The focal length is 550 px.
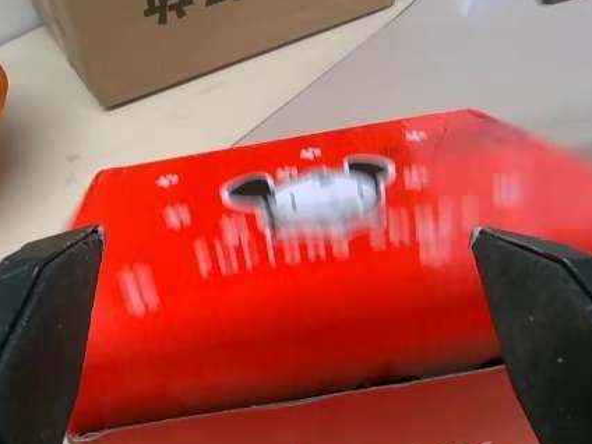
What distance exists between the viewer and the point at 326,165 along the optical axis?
217mm

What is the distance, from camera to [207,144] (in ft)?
1.38

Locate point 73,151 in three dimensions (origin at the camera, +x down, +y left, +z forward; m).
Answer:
(-0.057, 0.180, 0.427)

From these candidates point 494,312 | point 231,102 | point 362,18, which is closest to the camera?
point 494,312

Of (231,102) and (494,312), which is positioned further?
(231,102)

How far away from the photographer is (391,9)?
584mm

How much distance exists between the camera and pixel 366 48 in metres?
0.53

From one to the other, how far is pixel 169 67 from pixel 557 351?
1.473ft

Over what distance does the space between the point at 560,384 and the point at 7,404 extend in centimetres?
7.3

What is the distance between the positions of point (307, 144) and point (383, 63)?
0.972ft

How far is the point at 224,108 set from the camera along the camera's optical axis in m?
0.46

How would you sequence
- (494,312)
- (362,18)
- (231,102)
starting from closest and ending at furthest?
1. (494,312)
2. (231,102)
3. (362,18)

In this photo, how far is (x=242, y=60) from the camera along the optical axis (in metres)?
0.52

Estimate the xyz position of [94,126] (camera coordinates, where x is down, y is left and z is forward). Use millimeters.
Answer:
(-82, 172, 451)

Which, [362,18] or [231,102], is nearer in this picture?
[231,102]

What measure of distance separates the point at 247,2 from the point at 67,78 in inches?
7.49

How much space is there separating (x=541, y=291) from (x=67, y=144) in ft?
1.38

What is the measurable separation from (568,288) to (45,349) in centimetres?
7.2

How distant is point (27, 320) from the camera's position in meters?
0.07

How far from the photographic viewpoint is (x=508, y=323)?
0.10 metres

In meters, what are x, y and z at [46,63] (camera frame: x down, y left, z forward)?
(-0.165, 0.258, 0.542)

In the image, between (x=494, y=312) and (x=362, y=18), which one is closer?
(x=494, y=312)

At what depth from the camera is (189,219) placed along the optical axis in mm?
189
